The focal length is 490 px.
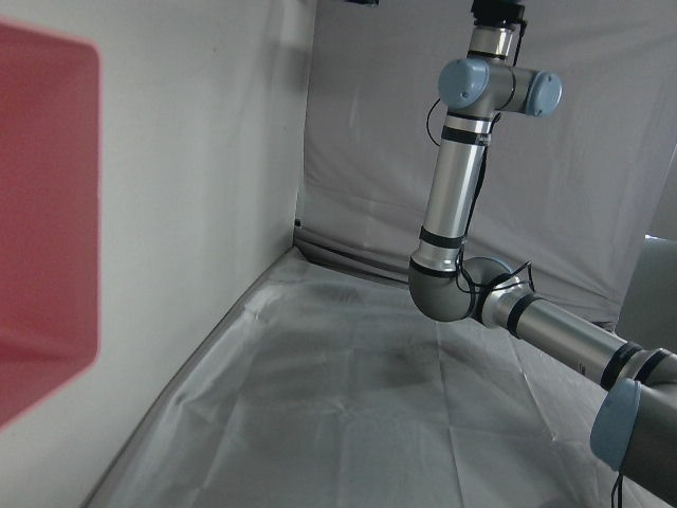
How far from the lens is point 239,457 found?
70.2cm

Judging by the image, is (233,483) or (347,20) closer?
(233,483)

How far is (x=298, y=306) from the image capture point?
3.745ft

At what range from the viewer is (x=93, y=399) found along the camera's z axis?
1.874 ft

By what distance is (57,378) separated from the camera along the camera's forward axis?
0.356 metres

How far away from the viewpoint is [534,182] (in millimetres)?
1264

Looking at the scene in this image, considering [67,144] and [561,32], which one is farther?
[561,32]

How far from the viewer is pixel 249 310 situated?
1.040 metres

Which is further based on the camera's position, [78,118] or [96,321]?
[96,321]

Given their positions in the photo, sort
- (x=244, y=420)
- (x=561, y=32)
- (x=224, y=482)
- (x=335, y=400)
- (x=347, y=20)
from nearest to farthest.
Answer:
(x=224, y=482) < (x=244, y=420) < (x=335, y=400) < (x=561, y=32) < (x=347, y=20)

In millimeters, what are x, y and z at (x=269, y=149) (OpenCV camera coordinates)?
(-156, -228, 1072)

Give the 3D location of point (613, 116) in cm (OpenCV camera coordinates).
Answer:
(66.4, -33.3, 118.5)

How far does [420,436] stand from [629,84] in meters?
0.967

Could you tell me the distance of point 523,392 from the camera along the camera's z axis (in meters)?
0.966

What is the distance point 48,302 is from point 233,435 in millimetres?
441

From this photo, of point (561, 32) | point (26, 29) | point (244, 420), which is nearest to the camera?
point (26, 29)

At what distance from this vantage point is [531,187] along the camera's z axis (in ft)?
4.162

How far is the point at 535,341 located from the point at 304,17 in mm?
892

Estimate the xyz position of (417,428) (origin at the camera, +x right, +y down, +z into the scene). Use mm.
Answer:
(130, 293, 820)

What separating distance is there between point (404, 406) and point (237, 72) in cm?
64.9

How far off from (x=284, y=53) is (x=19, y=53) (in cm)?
81.9

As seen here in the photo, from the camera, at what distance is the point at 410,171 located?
1.307 metres

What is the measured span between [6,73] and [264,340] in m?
0.731
